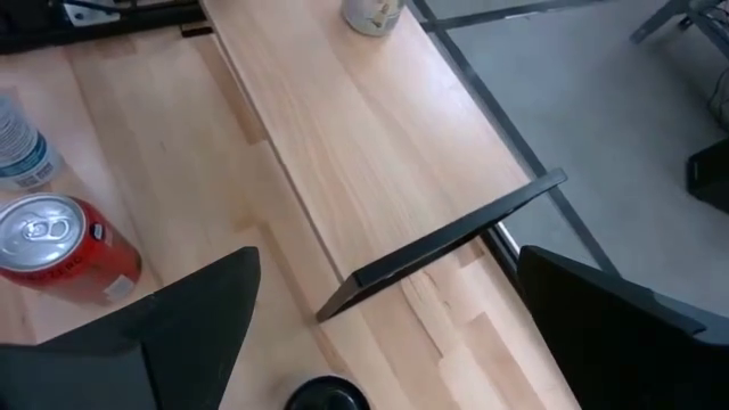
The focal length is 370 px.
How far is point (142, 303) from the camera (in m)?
0.070
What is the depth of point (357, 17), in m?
0.339
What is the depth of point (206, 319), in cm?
7.7
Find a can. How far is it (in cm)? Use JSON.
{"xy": [70, 256], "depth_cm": 24.0}
